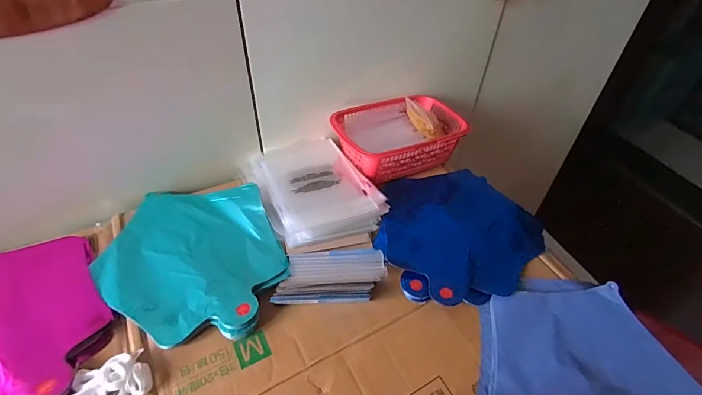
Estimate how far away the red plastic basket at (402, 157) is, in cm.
65.6
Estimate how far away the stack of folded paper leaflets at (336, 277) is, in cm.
46.5
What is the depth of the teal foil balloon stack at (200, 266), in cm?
49.3
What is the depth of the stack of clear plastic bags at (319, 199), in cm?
60.1
